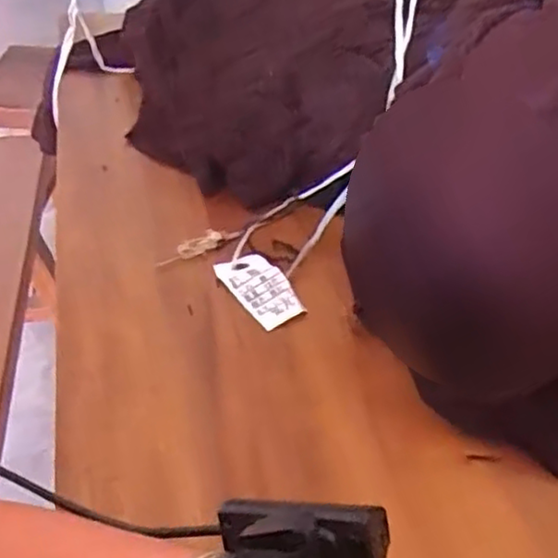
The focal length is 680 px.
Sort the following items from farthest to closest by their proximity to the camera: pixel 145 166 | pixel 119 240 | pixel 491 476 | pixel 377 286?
pixel 145 166
pixel 119 240
pixel 377 286
pixel 491 476

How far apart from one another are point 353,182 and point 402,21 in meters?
0.122

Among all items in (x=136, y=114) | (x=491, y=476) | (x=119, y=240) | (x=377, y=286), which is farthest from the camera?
(x=136, y=114)

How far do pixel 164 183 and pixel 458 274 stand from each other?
265 millimetres

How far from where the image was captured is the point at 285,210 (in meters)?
0.529

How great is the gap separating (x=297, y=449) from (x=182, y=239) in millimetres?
202

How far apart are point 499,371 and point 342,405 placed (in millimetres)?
99

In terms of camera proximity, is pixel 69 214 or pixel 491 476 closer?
pixel 491 476

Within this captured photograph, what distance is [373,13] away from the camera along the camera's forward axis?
528 mm

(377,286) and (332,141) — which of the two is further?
(332,141)

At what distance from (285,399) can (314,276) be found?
10.7 cm

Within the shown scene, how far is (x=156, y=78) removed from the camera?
671mm

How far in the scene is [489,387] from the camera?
417 mm

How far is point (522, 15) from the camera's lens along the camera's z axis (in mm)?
448

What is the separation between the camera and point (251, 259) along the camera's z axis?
506mm

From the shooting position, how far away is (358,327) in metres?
0.456

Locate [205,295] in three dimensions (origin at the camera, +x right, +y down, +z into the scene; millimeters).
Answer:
(-53, 12, 482)

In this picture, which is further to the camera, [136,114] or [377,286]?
[136,114]

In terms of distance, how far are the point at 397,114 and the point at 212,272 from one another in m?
0.178

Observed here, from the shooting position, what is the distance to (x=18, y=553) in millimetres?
274

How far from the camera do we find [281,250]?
522mm

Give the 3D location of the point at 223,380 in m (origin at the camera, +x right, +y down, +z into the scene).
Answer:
(-0.036, 0.064, 0.430)

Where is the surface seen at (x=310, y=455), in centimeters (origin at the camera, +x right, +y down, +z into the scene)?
(1.9, 10.5, 40.0)
